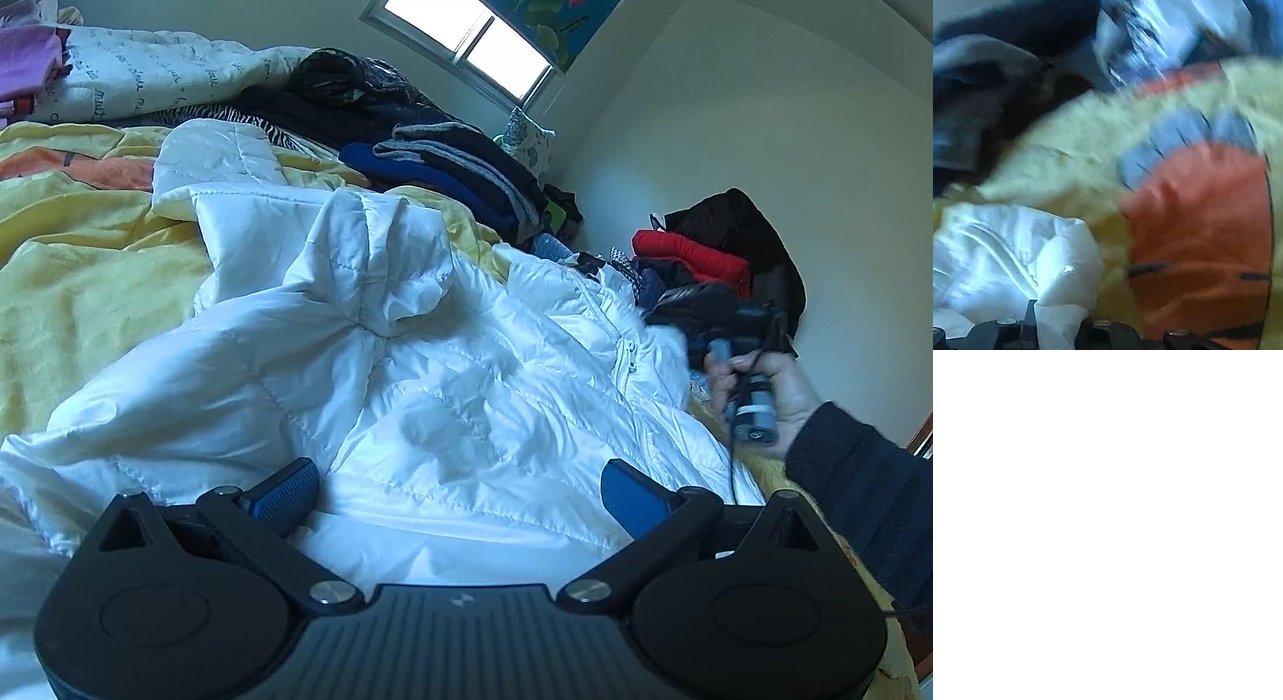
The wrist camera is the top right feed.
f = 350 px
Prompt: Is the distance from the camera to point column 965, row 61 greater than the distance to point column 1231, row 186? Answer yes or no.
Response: yes

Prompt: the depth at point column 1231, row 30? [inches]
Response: Roughly 11.1 inches from the viewpoint.

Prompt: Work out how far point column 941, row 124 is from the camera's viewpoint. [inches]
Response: Around 10.9 inches.

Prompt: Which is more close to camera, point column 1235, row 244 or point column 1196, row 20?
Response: Point column 1235, row 244 is closer.

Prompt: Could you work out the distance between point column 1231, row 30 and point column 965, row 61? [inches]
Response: Roughly 10.2 inches in a straight line.

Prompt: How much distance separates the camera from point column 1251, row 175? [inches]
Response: 6.6 inches from the camera.

